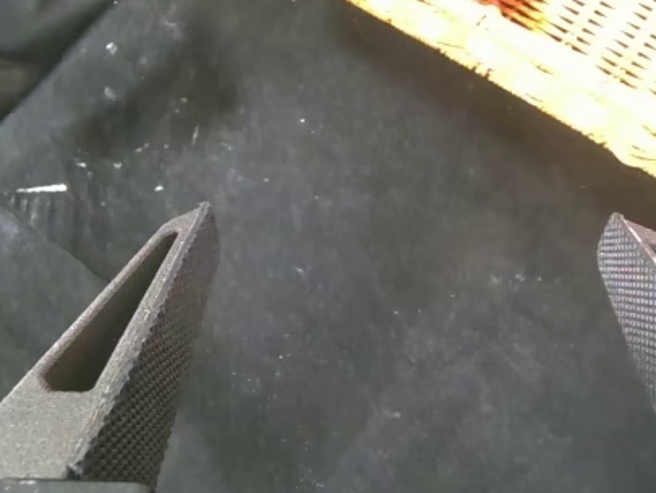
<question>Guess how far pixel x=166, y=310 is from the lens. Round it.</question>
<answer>Somewhere near 11 cm.</answer>
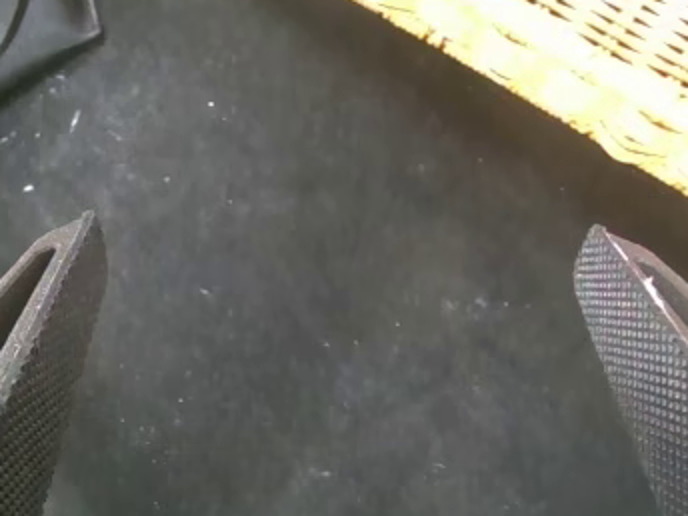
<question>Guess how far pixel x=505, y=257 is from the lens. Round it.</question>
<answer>Somewhere near 27 cm.</answer>
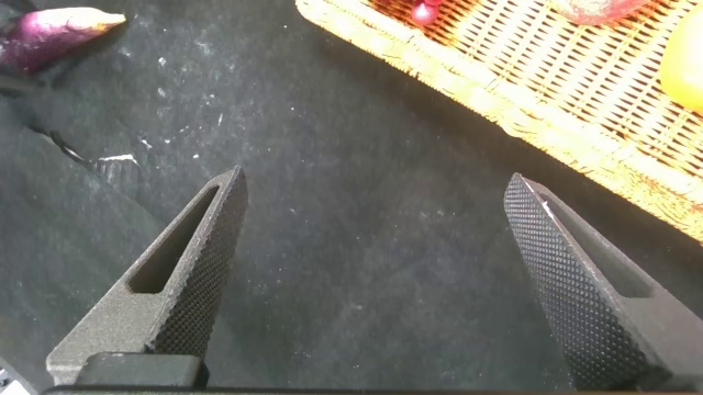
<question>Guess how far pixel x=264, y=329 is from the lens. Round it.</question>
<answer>Somewhere near 30 cm.</answer>
